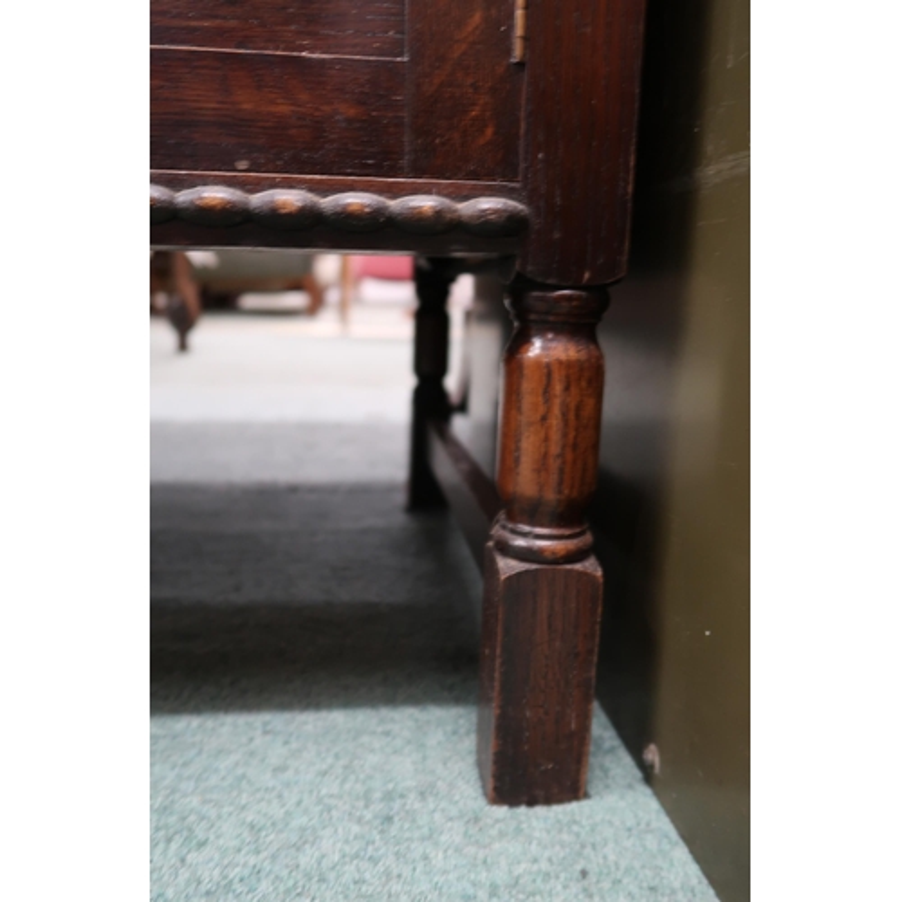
Q: Tell me the distance between the camera and the surface at (275, 119).
A: 575 mm
Q: Quick one: depth of the rounded wooden bead at pixel (211, 206)?
A: 569 mm
Q: What's the camera depth reading for the turned wooden leg at pixel (543, 554)?
A: 622 mm
Q: Between the surface at (511, 154) and the wooden stretcher rail at pixel (464, 487), which is nearer the lens?
A: the surface at (511, 154)
